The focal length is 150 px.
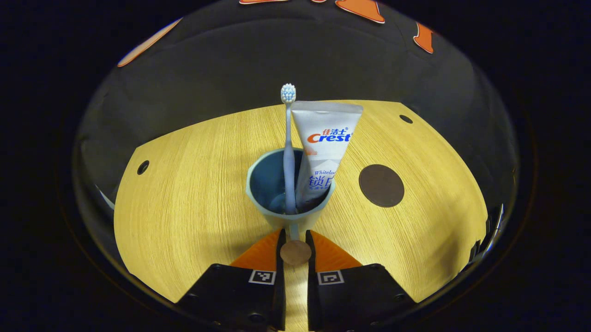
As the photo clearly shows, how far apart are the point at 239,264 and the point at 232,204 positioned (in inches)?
6.63

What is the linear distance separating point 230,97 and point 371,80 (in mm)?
438

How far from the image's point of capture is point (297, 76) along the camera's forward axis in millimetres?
314

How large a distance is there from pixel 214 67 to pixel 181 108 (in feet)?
0.530

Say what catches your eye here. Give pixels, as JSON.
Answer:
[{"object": "white toothpaste tube", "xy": [323, 143]}, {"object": "pale toothbrush", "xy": [289, 152]}, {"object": "wooden desk", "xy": [184, 203]}, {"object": "light blue cup", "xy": [277, 203]}, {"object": "dark round coaster", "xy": [381, 185]}]

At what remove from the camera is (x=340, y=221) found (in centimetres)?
20.6

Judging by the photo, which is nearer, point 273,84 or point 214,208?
point 214,208

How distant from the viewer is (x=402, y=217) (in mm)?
202

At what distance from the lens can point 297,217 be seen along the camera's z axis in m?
0.119

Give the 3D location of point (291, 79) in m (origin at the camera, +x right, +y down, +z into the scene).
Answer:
(-0.009, -0.266, 0.320)

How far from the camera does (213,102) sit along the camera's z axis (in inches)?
12.45

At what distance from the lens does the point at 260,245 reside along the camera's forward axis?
10.6cm

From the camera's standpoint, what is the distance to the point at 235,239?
197mm

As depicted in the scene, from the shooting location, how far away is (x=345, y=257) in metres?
0.084

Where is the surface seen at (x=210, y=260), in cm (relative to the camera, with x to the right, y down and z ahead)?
(-12.9, 15.9, 15.8)

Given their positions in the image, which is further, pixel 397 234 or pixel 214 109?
pixel 214 109

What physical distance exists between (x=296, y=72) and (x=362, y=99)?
26.5 centimetres
